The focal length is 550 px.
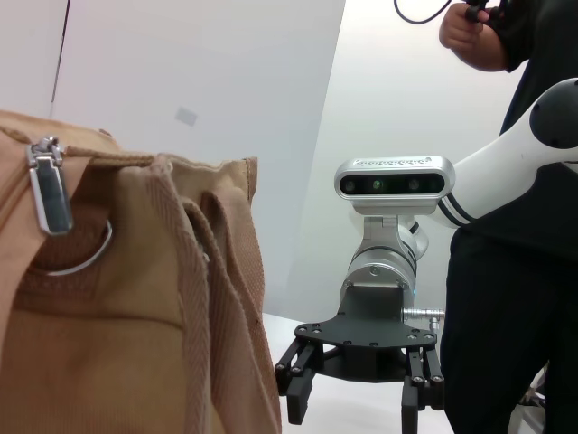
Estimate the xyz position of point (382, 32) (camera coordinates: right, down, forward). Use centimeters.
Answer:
(28.6, -53.9, 159.1)

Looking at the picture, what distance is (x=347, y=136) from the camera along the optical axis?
1.649 m

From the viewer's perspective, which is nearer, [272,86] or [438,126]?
[272,86]

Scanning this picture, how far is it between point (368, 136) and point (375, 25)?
0.312 meters

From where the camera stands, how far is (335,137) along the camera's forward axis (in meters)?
1.649

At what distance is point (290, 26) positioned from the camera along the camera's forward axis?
84.5cm

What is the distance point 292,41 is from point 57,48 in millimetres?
346

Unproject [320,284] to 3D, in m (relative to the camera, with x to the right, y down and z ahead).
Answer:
(0.118, 0.206, 1.748)

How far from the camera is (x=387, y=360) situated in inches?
13.18

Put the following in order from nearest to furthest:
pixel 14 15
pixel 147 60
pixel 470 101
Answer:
pixel 14 15 < pixel 147 60 < pixel 470 101

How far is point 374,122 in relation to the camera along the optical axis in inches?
64.62

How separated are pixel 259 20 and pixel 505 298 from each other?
0.583 meters

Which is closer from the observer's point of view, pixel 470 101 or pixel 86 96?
pixel 86 96

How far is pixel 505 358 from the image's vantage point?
2.953 feet

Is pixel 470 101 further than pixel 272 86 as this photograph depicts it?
Yes

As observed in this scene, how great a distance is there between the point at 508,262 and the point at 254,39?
53.1 centimetres

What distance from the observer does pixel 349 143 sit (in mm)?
1653

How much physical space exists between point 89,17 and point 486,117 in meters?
1.219

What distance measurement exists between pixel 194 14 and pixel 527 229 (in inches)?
23.65

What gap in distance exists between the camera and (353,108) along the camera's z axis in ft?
5.354

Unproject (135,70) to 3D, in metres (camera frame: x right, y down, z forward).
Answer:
(-0.225, -0.226, 0.844)

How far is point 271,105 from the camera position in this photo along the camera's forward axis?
874mm

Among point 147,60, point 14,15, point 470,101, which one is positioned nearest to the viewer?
point 14,15
